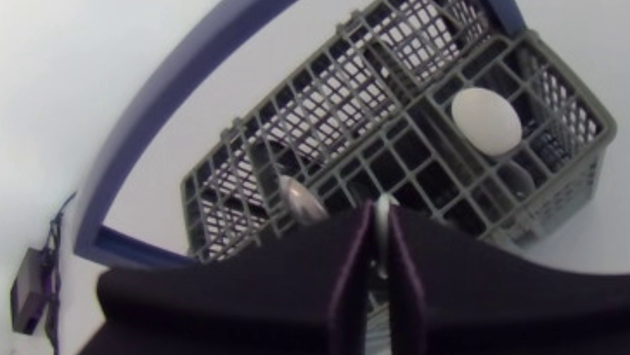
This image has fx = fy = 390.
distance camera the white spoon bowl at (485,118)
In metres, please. Roughly 0.128 m.
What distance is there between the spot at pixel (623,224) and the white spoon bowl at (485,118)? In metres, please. They're about 0.157 m apart.
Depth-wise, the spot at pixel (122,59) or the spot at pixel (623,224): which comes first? The nearer one is the spot at pixel (623,224).
